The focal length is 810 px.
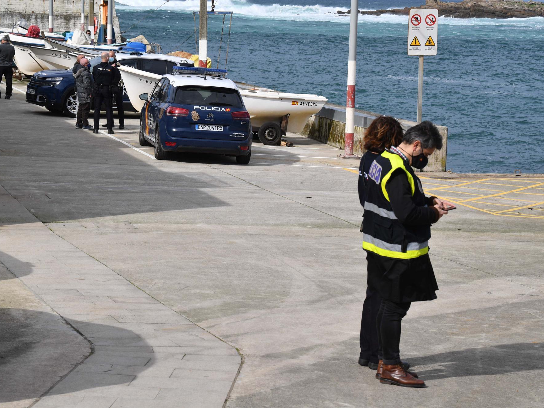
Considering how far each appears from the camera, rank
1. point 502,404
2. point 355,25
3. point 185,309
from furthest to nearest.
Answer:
point 355,25 > point 185,309 > point 502,404

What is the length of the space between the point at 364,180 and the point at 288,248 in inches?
152

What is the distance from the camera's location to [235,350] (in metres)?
5.68

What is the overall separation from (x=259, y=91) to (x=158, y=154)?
223 inches

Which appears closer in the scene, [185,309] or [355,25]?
[185,309]

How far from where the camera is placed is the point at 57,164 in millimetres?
14065

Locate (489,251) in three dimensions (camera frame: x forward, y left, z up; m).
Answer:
(9.74, -2.60, -0.56)

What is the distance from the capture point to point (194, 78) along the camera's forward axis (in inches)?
637

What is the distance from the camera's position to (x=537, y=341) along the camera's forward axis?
6.22 metres

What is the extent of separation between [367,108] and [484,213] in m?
31.7

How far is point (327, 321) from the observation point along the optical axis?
6.58m

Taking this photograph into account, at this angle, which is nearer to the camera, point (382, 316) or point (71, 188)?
point (382, 316)

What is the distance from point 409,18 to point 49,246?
10.4m

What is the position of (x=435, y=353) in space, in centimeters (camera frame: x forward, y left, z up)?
(583, -117, -107)

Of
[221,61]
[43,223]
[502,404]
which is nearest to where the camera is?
[502,404]

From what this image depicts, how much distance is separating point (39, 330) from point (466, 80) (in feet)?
189

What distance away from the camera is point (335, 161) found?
17.8m

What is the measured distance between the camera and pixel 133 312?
21.0 ft

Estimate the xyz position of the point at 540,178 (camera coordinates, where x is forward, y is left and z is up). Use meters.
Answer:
(17.68, -5.83, 0.55)

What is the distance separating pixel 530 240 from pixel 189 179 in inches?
226

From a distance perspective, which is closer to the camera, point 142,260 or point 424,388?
point 424,388

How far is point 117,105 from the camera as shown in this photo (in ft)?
65.7

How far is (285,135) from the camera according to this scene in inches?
869
